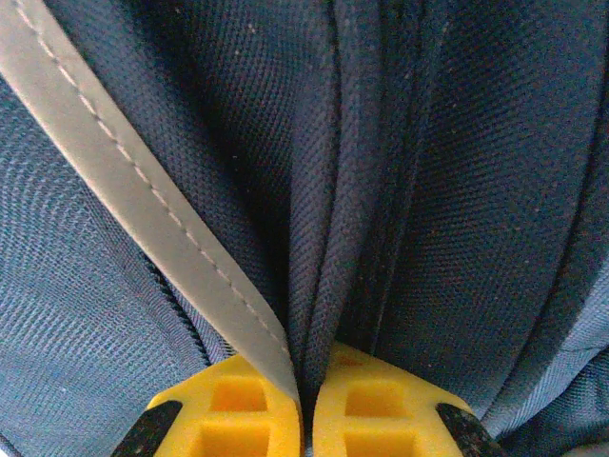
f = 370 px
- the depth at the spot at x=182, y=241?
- 5.9 cm
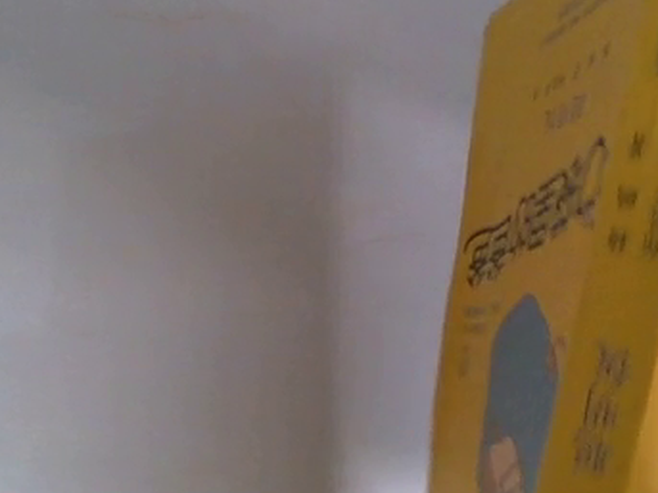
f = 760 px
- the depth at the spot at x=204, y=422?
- 22.8 cm
